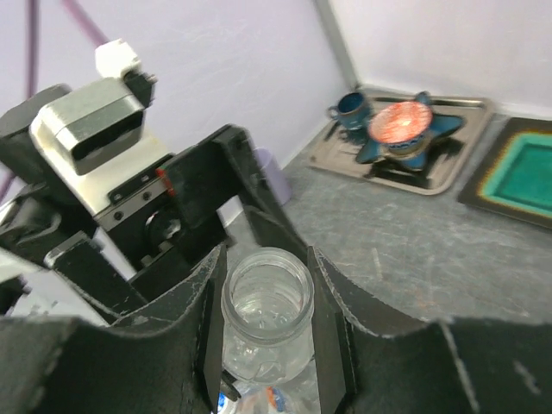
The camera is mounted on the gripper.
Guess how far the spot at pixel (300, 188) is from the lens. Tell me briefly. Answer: Depth: 804 millimetres.
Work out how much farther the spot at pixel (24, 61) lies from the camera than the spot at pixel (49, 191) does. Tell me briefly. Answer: Estimated 343 millimetres.
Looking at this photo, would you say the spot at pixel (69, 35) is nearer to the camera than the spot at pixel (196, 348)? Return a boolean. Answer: false
